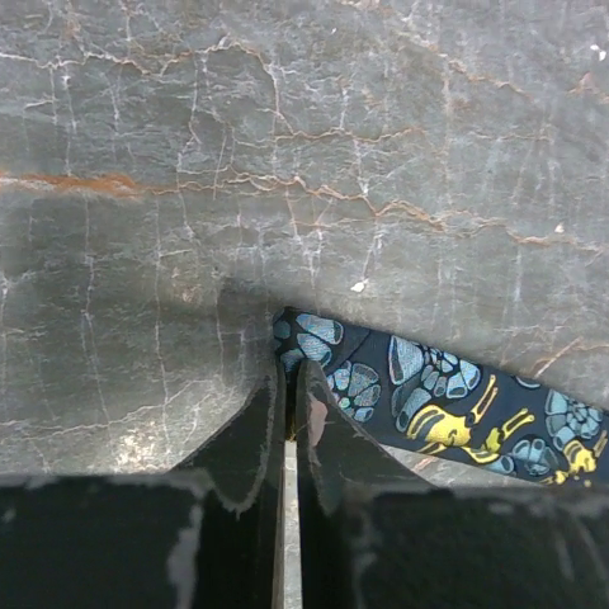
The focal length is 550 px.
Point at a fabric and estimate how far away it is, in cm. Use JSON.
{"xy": [438, 405], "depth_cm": 20.6}
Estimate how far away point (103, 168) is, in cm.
14.4
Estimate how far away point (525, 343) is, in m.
0.238
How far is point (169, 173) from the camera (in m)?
0.152
